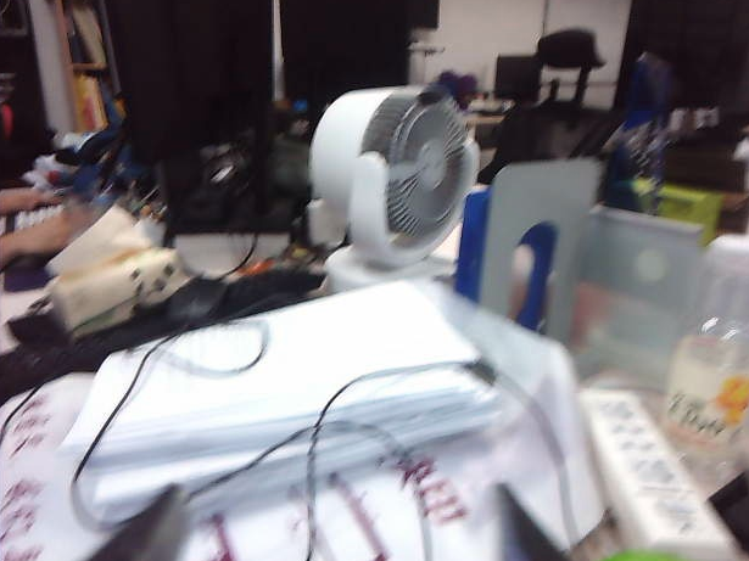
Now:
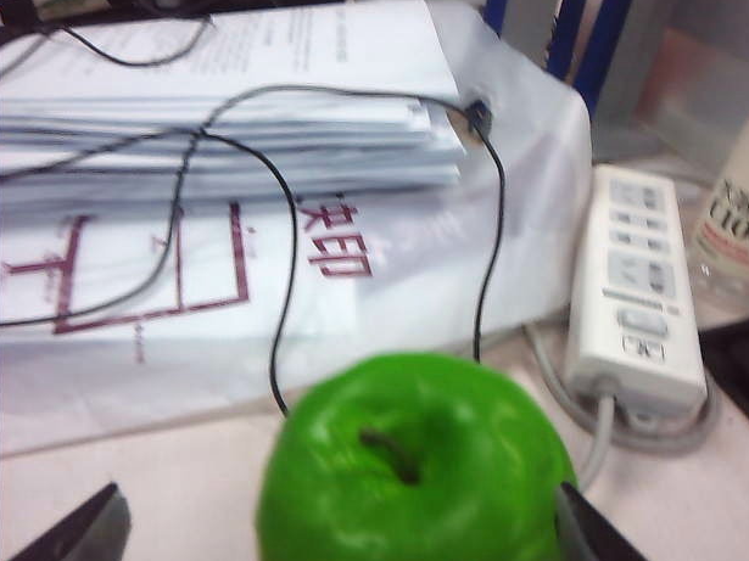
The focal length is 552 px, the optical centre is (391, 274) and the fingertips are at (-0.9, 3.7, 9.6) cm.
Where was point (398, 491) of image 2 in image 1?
out of view
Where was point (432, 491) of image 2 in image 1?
out of view
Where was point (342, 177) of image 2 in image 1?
[416, 435]
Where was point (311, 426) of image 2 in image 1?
out of view
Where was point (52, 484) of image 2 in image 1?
out of view
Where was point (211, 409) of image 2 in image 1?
out of view
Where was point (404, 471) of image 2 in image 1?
out of view
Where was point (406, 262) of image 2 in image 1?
[490, 496]
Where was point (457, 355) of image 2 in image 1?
out of view
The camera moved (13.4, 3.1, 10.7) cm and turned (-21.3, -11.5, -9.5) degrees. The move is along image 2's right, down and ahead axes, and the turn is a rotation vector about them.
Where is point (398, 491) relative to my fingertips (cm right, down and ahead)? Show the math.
Same point in image 1: out of view, so can't triangulate
Depth by eye ≈ 12.1 cm
Right of the camera = (x − centre x) × depth ÷ focal length = (398 − 391) × 12.1 ÷ 552 = 0.2 cm
Down from the camera = (y − centre y) × depth ÷ focal length = (491 − 274) × 12.1 ÷ 552 = 4.8 cm
Offset = (right, down, depth) − fingertips = (0.2, 4.8, 12.1) − (-0.9, 3.7, 9.6) = (1.1, 1.1, 2.5) cm
Would the fingertips close on that exact spot? no
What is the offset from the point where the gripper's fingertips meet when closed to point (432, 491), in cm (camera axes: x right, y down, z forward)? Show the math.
Same point in image 1: out of view, so can't triangulate
Depth by eye ≈ 11.9 cm
Right of the camera = (x − centre x) × depth ÷ focal length = (432 − 391) × 11.9 ÷ 552 = 0.9 cm
Down from the camera = (y − centre y) × depth ÷ focal length = (491 − 274) × 11.9 ÷ 552 = 4.7 cm
Offset = (right, down, depth) − fingertips = (0.9, 4.7, 11.9) − (-0.9, 3.7, 9.6) = (1.8, 1.0, 2.3) cm
Would the fingertips close on that exact spot? no
